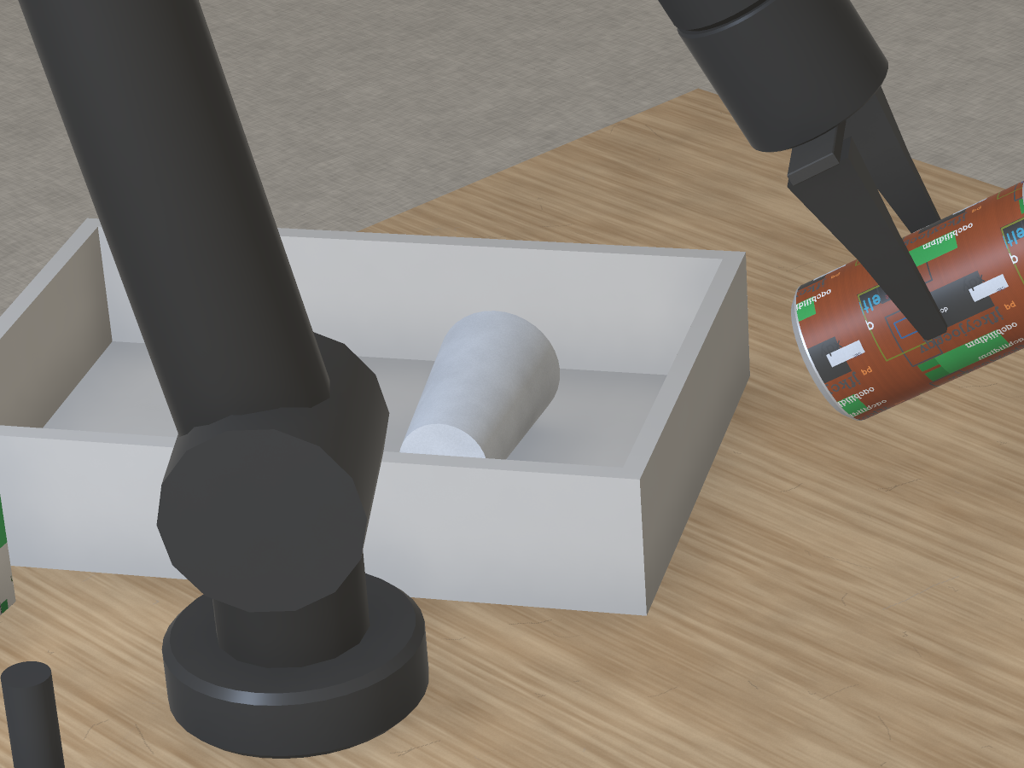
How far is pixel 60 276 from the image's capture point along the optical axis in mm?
1884

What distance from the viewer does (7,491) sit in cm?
172.3

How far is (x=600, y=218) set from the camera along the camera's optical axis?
208.6 centimetres

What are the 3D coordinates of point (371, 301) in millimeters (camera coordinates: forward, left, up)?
(1910, 78, 46)

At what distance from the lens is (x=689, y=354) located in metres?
1.742

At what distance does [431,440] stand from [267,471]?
9.18 inches

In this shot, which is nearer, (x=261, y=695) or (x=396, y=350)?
(x=261, y=695)

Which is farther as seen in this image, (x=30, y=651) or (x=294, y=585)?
(x=30, y=651)

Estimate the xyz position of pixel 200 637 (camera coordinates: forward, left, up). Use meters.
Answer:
(1.598, 0.145, -0.118)

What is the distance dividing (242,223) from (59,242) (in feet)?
9.428

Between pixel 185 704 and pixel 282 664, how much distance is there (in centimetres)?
4.9

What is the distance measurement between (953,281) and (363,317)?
0.524 meters

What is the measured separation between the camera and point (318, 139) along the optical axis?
15.003ft

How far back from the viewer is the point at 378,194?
4397mm

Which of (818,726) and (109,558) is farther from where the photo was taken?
(109,558)

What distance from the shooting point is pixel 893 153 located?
150.7cm

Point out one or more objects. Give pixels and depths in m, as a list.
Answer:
- cup (484,388): 1.755 m

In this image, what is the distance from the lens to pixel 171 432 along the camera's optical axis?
1.859 m
